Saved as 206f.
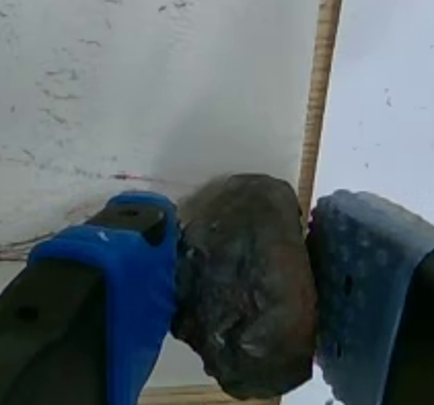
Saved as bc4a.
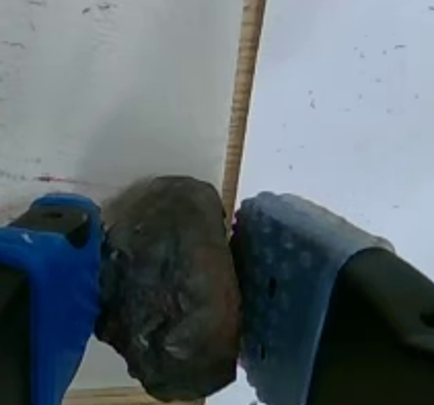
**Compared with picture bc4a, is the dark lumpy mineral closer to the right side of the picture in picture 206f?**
yes

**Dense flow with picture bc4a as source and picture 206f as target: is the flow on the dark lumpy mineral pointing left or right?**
right

